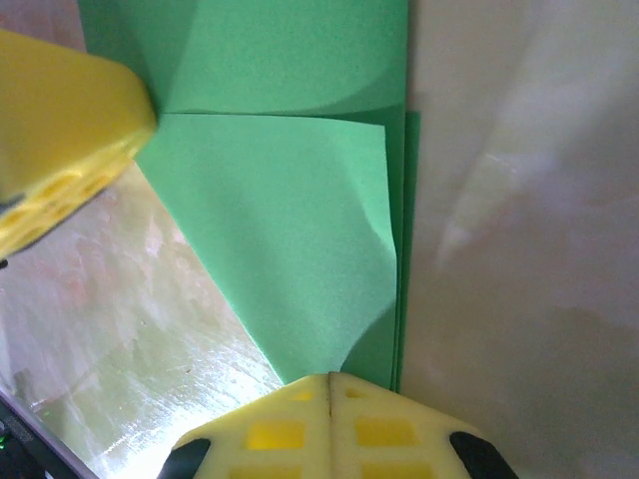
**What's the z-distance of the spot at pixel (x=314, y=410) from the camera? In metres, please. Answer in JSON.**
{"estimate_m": 0.072}

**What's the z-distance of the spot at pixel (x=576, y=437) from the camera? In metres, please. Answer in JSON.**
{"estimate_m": 0.065}

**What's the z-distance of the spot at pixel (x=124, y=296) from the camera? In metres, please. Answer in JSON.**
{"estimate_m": 0.146}

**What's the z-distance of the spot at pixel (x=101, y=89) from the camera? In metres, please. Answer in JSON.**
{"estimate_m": 0.086}

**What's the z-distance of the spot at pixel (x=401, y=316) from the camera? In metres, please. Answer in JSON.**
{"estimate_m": 0.077}

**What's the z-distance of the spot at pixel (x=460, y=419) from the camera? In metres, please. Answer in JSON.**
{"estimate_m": 0.077}

